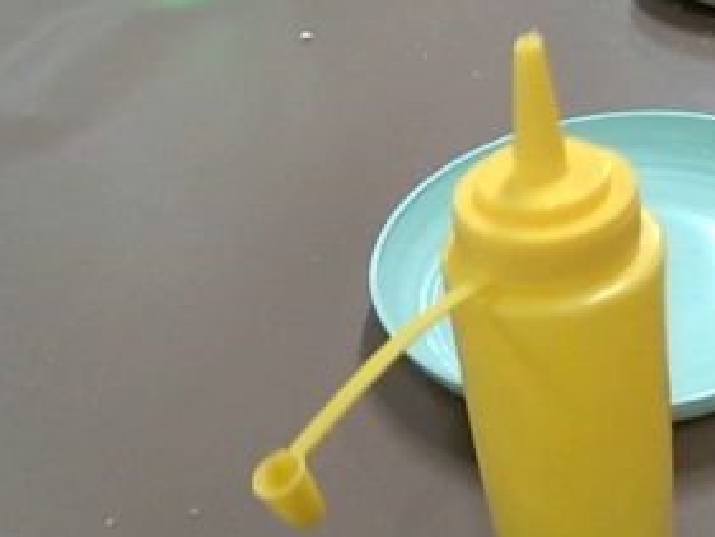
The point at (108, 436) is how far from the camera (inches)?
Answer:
15.8in
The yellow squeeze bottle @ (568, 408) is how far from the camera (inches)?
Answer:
8.1in
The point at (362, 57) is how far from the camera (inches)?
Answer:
25.4in
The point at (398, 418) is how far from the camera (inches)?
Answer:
14.6in
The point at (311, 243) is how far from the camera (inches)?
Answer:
18.9in
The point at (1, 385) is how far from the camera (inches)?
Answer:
17.5in
